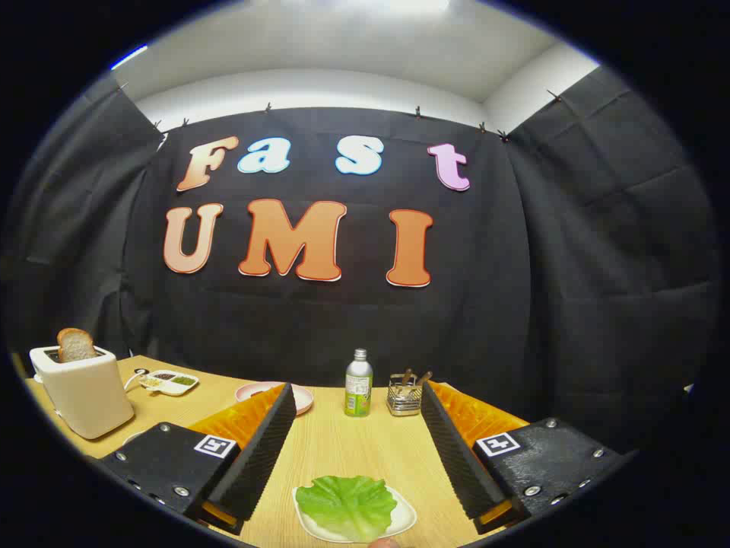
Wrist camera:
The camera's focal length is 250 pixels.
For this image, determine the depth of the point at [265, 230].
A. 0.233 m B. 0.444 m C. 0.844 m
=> C.
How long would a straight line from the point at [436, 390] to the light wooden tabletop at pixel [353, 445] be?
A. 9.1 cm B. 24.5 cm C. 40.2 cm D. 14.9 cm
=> C.
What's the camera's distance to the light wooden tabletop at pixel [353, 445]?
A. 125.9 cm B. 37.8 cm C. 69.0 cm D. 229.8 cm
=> B.
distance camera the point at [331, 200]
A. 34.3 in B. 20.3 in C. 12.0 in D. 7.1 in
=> A.
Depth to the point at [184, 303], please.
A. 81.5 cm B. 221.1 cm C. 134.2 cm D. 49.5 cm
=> A.
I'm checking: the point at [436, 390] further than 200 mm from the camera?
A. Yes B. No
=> B.
